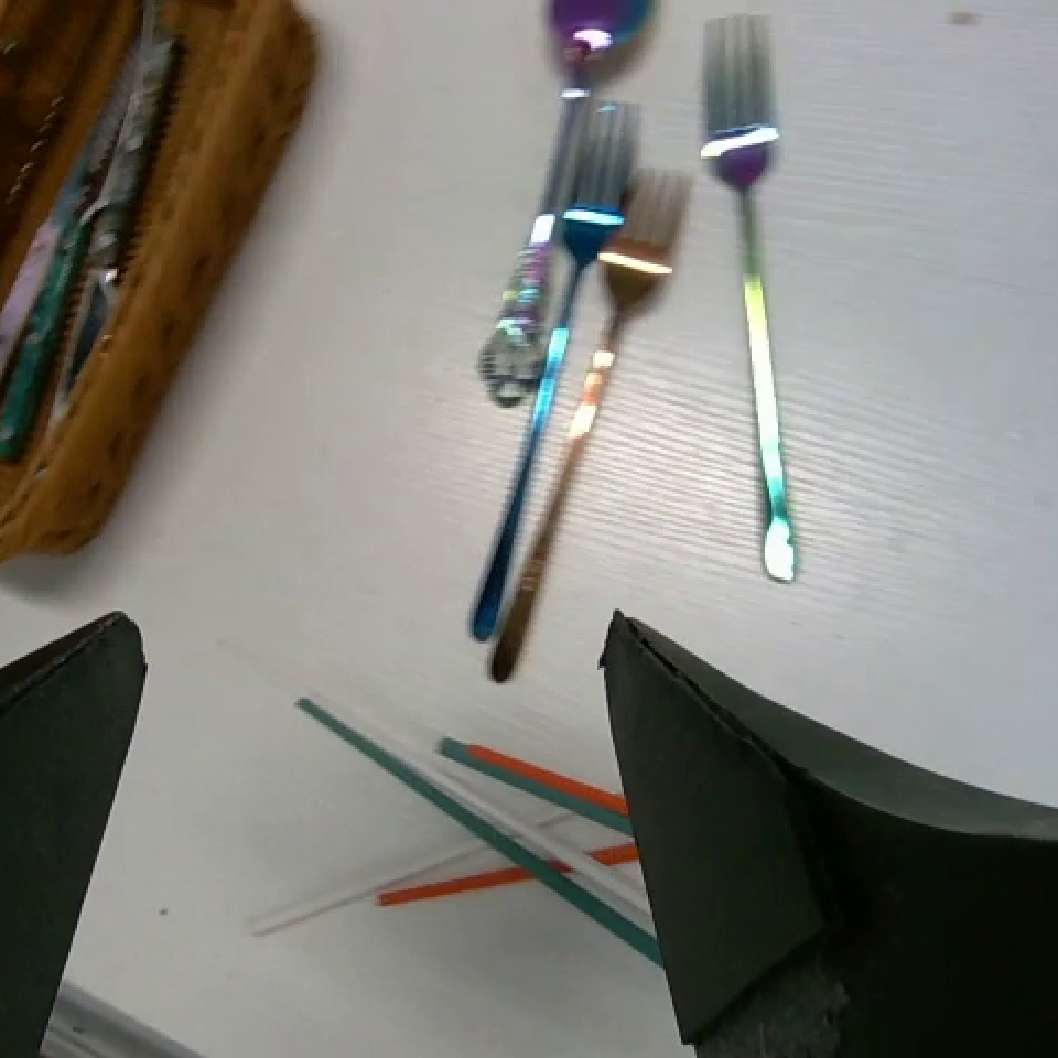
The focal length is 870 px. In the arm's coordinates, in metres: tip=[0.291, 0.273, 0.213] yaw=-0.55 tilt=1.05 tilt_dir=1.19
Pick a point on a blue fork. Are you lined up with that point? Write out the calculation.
Blue fork: pixel (611, 137)
Spot straight below the gripper: (539, 654)
Error right in the image ~ 0.035 m
Error up in the image ~ 0.205 m
Image right, in the arm's axes = (cos(yaw), sin(yaw)) = (cos(-0.55), sin(-0.55)) = (0.853, -0.523)
Image up, in the arm's axes = (-sin(yaw), cos(yaw)) = (0.523, 0.853)
Move = error right * image right + error up * image up = 0.035 * (0.853, -0.523) + 0.205 * (0.523, 0.853) = (0.137, 0.157) m
Goal = tip + move = (0.291, 0.273) + (0.137, 0.157) = (0.428, 0.430) m
Distance to move = sqrt(0.137**2 + 0.157**2) = 0.208 m
Lined up (within 0.02 m)? 0.208 >= 0.02, so no
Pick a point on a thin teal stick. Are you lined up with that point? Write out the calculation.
Thin teal stick: pixel (404, 772)
Spot straight below the gripper: (539, 654)
Error right in the image ~ -0.055 m
Error up in the image ~ -0.046 m
Image right, in the arm's axes = (cos(yaw), sin(yaw)) = (cos(-0.55), sin(-0.55)) = (0.853, -0.523)
Image up, in the arm's axes = (-sin(yaw), cos(yaw)) = (0.523, 0.853)
Move = error right * image right + error up * image up = -0.055 * (0.853, -0.523) + (-0.046) * (0.523, 0.853) = (-0.071, -0.010) m
Goal = tip + move = (0.291, 0.273) + (-0.071, -0.010) = (0.220, 0.263) m
Distance to move = sqrt((-0.071)**2 + (-0.010)**2) = 0.072 m
Lined up (within 0.02 m)? 0.072 >= 0.02, so no
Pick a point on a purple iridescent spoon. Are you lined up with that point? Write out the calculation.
Purple iridescent spoon: pixel (527, 307)
Spot straight below the gripper: (539, 654)
Error right in the image ~ 0.000 m
Error up in the image ~ 0.138 m
Image right, in the arm's axes = (cos(yaw), sin(yaw)) = (cos(-0.55), sin(-0.55)) = (0.853, -0.523)
Image up, in the arm's axes = (-sin(yaw), cos(yaw)) = (0.523, 0.853)
Move = error right * image right + error up * image up = 0.000 * (0.853, -0.523) + 0.138 * (0.523, 0.853) = (0.072, 0.118) m
Goal = tip + move = (0.291, 0.273) + (0.072, 0.118) = (0.363, 0.391) m
Distance to move = sqrt(0.072**2 + 0.118**2) = 0.138 m
Lined up (within 0.02 m)? 0.138 >= 0.02, so no
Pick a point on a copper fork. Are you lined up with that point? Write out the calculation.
Copper fork: pixel (635, 258)
Spot straight below the gripper: (539, 654)
Error right in the image ~ 0.043 m
Error up in the image ~ 0.150 m
Image right, in the arm's axes = (cos(yaw), sin(yaw)) = (cos(-0.55), sin(-0.55)) = (0.853, -0.523)
Image up, in the arm's axes = (-sin(yaw), cos(yaw)) = (0.523, 0.853)
Move = error right * image right + error up * image up = 0.043 * (0.853, -0.523) + 0.150 * (0.523, 0.853) = (0.115, 0.105) m
Goal = tip + move = (0.291, 0.273) + (0.115, 0.105) = (0.406, 0.378) m
Distance to move = sqrt(0.115**2 + 0.105**2) = 0.156 m
Lined up (within 0.02 m)? 0.156 >= 0.02, so no
